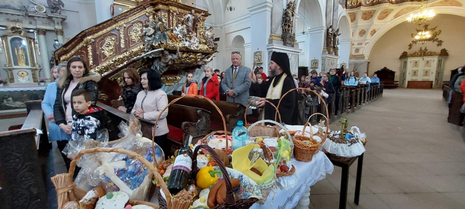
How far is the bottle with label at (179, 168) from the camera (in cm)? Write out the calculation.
Opposite edges: (191, 135), (173, 194)
Real span ≈ 29.8 cm
Span in pixels = √((191 - 173)² + (194 - 135)²) = 62 px
Focal length ≈ 190 px
Distance from the camera = focal length × real span / span in pixels = 190 × 29.8 / 62 = 91.3 cm
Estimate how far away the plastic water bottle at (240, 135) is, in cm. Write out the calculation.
Opposite edges: (239, 120), (240, 147)
Real span ≈ 19.9 cm
Span in pixels = √((240 - 239)² + (147 - 120)²) = 27 px
Distance from the camera = focal length × real span / span in pixels = 190 × 19.9 / 27 = 140.0 cm
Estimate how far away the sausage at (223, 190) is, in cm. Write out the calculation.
Opposite edges: (238, 179), (217, 202)
Real span ≈ 15.0 cm
Span in pixels = √((238 - 217)² + (202 - 179)²) = 31 px
Distance from the camera = focal length × real span / span in pixels = 190 × 15.0 / 31 = 91.9 cm
